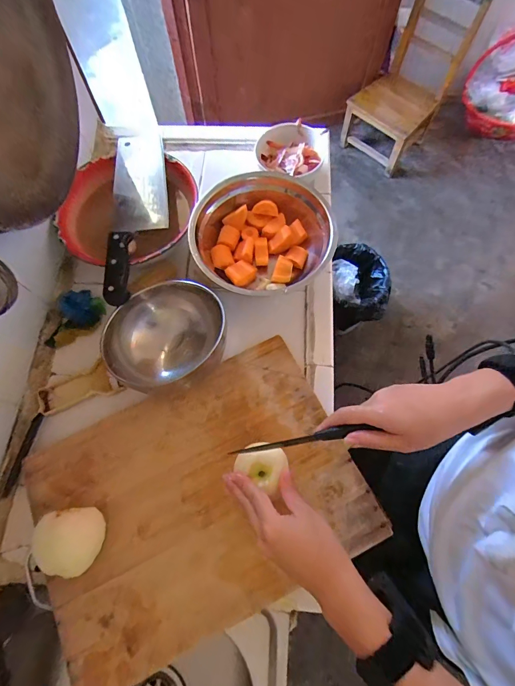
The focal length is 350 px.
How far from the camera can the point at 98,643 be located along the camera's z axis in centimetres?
37.1

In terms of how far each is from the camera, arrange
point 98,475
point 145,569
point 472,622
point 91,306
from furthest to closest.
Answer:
point 91,306
point 98,475
point 145,569
point 472,622

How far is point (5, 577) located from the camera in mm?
420

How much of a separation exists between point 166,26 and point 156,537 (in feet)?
5.08

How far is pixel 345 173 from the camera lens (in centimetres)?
158.9

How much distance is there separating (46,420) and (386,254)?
1361 millimetres

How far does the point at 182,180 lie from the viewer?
1.829 feet

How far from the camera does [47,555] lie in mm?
344

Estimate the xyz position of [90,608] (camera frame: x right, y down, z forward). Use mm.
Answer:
(-186, 295, 384)

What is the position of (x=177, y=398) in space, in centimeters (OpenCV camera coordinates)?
(-10.9, 7.5, 46.7)

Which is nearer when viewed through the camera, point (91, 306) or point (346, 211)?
point (91, 306)

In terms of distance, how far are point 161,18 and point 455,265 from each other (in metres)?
1.41

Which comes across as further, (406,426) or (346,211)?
(346,211)

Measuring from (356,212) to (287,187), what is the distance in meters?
1.07

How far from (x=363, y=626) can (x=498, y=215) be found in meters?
1.83

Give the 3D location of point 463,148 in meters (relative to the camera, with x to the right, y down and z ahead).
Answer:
(0.949, -0.896, 1.592)

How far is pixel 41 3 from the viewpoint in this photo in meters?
0.39

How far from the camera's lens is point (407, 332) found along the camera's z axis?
1.31 meters

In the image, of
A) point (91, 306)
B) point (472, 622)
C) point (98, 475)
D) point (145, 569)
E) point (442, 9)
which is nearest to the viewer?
point (472, 622)

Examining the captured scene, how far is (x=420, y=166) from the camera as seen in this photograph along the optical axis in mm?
1655

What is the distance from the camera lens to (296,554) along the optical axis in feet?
1.00

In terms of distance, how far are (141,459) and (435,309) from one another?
1270 millimetres

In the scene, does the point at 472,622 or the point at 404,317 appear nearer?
the point at 472,622
